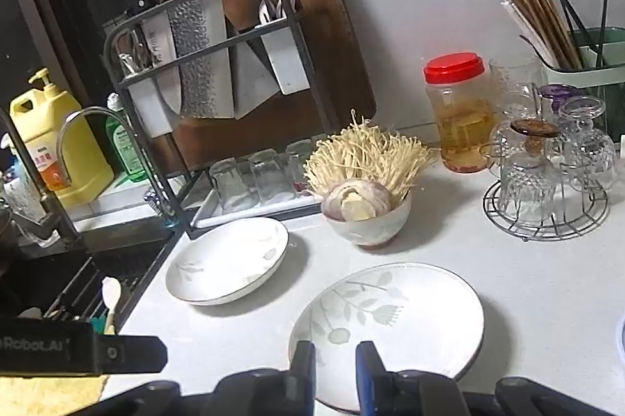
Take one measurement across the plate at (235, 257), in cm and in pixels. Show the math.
Actual size: about 18.5 cm
Edge pixels: (171, 293), (287, 231)
Size in pixels = sqrt((287 - 171)^2 + (293 - 231)^2) = 132 px
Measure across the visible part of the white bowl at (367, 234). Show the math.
Actual size: about 8.8 cm
Edge pixels: (338, 234), (407, 216)
Size in pixels = sqrt((407 - 338)^2 + (234 - 216)^2) = 71 px
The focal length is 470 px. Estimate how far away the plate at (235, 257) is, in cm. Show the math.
Depth = focal length * actual size / size in pixels = 470 * 18.5 / 132 = 65.9 cm
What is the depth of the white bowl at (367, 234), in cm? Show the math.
Depth = focal length * actual size / size in pixels = 470 * 8.8 / 71 = 58.3 cm
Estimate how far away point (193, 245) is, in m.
0.694
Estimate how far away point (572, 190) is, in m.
0.518
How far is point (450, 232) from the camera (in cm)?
59.2
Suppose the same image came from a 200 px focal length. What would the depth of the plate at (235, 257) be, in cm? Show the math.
Depth = focal length * actual size / size in pixels = 200 * 18.5 / 132 = 28.0 cm
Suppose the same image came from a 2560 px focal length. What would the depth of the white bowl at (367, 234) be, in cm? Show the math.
Depth = focal length * actual size / size in pixels = 2560 * 8.8 / 71 = 317.3 cm
